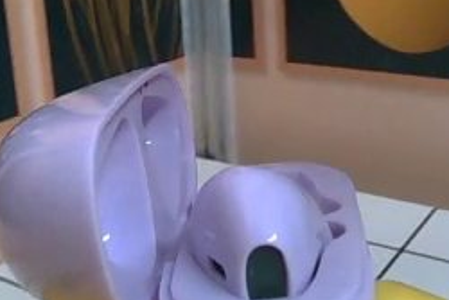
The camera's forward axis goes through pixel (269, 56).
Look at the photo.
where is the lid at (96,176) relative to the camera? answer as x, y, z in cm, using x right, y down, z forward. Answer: (-1.6, 1.1, 6.5)
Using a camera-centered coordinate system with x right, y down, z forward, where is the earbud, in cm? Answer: (-0.1, 1.6, 6.3)
